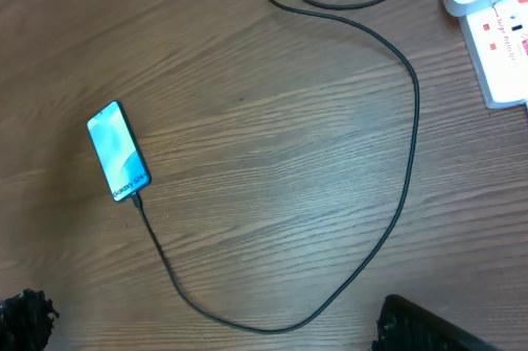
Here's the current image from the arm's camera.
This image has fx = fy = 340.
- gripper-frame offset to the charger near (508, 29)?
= right: 29.0 cm, then up: 7.4 cm, then forward: 30.1 cm
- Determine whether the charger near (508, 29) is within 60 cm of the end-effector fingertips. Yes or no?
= yes
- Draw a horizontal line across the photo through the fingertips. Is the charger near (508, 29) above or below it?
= above
